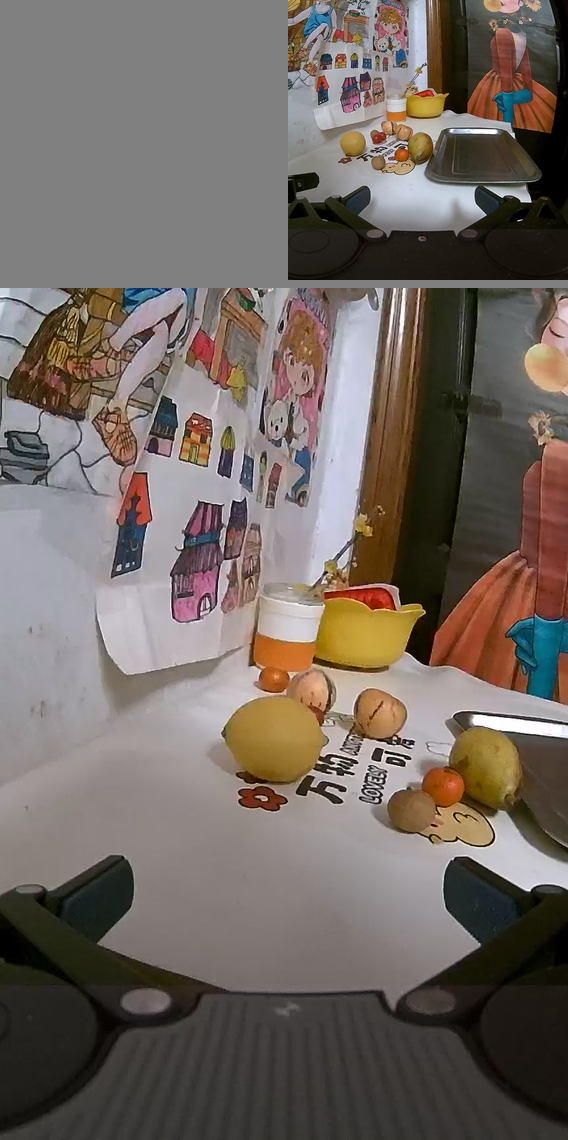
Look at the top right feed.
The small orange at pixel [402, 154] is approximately 3 centimeters in width.
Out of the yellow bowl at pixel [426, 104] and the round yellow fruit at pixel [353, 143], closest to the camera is the round yellow fruit.
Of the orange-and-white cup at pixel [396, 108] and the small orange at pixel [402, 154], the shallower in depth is the small orange.
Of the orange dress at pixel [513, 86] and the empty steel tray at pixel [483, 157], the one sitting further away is the orange dress.
